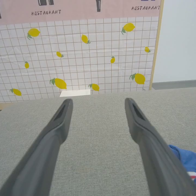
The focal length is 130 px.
I'm trying to figure out how much farther back point <177, 42> is than point <156, 13>. Any idea (inches)? Leave out the unit.
10.4
What's the range from the camera to point <29, 107> (inches)? Leave out the unit.
16.5
Point <107, 173> vs point <14, 149>: is the first one nearer the camera?
yes
Work out how far point <7, 75> is from the camera's viewpoint. Give it in inches. Leave out the unit.
33.9
What's the depth of point <160, 57> in this frame (inches)? Leave out the unit.
41.4
Taking depth into account, what's the distance between point <156, 13> and point <14, 149> (inches)? Leave out the unit.
35.6
